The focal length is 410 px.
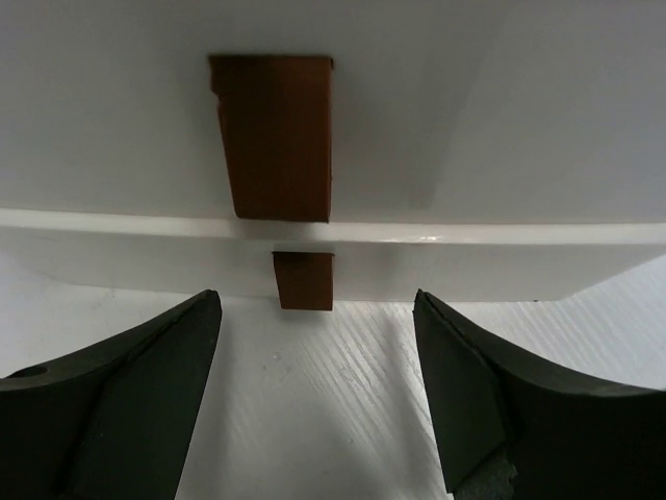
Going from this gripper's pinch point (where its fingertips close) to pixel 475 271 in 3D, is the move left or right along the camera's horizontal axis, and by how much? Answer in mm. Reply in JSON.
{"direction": "right", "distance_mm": 57}

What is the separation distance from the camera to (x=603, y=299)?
0.193 meters

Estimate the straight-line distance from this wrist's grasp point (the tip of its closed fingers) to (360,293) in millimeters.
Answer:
33

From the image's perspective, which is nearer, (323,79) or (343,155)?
(323,79)

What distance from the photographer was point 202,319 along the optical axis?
5.09 inches

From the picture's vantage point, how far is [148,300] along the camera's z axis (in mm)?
191

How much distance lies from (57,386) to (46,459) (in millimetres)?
11

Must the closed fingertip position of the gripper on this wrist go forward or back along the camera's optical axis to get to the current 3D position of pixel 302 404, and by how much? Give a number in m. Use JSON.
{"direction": "forward", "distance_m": 0.027}

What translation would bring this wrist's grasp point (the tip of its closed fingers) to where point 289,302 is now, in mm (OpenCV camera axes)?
(-10, 1, 8)

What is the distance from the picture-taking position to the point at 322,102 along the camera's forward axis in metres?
0.071

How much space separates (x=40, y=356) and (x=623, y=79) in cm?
22.9

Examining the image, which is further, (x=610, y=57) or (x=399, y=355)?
(x=399, y=355)

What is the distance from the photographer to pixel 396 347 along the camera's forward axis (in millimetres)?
185

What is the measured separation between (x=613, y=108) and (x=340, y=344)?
137 millimetres

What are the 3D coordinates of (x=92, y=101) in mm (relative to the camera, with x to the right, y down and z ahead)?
(-49, -31, 82)

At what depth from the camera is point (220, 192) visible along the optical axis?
4.31 inches

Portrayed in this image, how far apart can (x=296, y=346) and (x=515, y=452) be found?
0.126 metres

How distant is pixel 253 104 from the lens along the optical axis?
7.2 centimetres

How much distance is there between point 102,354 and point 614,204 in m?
0.132

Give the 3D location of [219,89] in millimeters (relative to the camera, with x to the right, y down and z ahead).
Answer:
(-20, -29, 71)

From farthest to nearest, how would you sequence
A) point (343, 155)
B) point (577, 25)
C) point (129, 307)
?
point (129, 307)
point (343, 155)
point (577, 25)

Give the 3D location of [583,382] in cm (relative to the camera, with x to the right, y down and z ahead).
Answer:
(4.4, 2.2, 7.1)

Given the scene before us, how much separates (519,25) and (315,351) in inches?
5.88

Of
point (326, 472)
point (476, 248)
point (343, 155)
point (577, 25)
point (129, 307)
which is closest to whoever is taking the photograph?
point (577, 25)

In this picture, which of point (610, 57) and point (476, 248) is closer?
point (610, 57)

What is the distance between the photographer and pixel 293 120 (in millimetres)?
73

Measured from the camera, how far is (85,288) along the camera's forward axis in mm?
193
